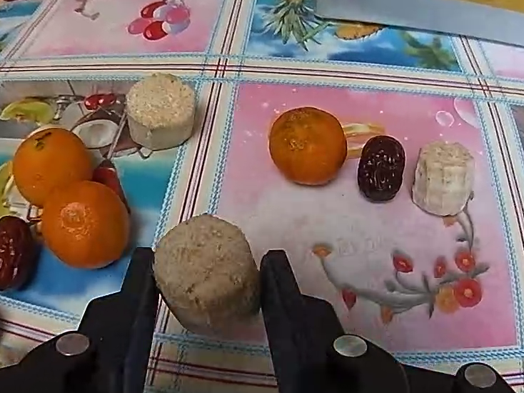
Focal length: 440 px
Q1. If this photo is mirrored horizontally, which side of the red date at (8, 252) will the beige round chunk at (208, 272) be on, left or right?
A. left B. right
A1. A. left

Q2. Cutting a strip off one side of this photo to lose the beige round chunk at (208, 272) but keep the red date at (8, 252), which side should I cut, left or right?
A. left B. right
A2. B. right

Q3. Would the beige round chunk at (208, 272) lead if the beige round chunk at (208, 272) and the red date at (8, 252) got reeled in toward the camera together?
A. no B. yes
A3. B. yes

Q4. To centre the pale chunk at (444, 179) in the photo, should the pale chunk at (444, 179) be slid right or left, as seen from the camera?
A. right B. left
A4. B. left

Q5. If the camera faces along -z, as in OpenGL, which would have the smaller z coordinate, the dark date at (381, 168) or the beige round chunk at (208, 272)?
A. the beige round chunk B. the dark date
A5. B. the dark date

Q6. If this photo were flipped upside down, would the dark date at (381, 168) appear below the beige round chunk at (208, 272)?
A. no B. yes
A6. B. yes

